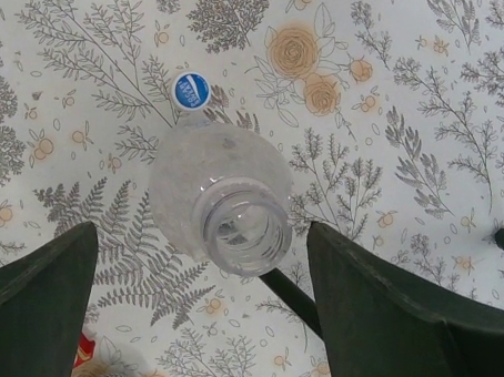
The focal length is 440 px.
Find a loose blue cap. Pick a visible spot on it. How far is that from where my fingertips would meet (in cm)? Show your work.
Where the fingertips would meet: at (202, 231), depth ≈ 14.9 cm
Loose blue cap: at (190, 90), depth ≈ 31.5 cm
Forward = object depth - fingertip depth = 31.5 - 14.9 = 16.6 cm
Right of the fingertips ≈ -1.1 cm
Down from the fingertips ≈ -8.1 cm
Total distance = √(forward² + right² + down²) = √(16.6² + (-1.1)² + (-8.1)²) = 18.5 cm
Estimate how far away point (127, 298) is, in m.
0.347
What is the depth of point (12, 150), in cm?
31.9
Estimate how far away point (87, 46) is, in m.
0.316
